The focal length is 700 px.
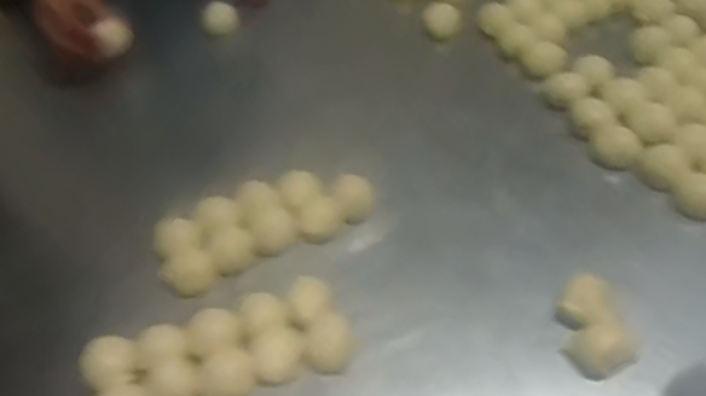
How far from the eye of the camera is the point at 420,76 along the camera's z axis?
880 mm

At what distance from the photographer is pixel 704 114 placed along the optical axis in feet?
2.473

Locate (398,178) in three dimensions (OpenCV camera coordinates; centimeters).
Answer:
(5.0, -2.2, 77.9)

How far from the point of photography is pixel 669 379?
587 mm

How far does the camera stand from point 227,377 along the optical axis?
604 mm

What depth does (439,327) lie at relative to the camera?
64.0cm

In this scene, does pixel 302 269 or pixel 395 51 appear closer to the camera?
pixel 302 269

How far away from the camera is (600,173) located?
0.753 metres

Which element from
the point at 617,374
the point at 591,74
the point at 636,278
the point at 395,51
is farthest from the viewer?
the point at 395,51

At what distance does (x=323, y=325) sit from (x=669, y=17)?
1.911 feet

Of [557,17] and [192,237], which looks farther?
[557,17]

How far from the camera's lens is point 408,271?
2.273 ft

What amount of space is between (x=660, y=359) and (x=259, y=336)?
1.129 ft

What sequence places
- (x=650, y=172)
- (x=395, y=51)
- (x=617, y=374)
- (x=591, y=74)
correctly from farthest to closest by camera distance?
(x=395, y=51) > (x=591, y=74) > (x=650, y=172) > (x=617, y=374)

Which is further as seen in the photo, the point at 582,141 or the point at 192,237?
the point at 582,141

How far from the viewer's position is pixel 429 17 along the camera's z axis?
0.911 metres

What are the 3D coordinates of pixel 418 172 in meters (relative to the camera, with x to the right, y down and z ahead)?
(0.073, -0.029, 0.785)

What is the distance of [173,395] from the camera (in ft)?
1.957

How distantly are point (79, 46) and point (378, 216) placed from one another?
0.416m

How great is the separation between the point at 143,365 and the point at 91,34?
42.5 centimetres

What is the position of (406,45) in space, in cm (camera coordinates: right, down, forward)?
(7.1, -20.0, 92.3)

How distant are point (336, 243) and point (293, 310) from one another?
11.1cm

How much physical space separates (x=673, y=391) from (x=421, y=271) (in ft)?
0.800
